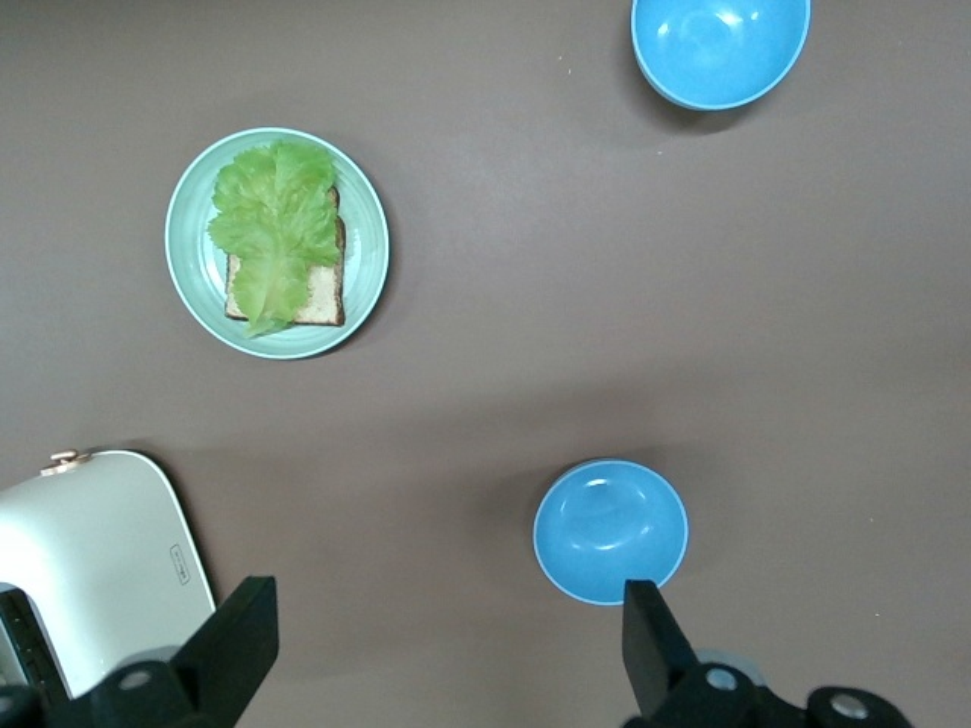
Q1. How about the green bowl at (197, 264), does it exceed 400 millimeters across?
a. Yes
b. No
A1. b

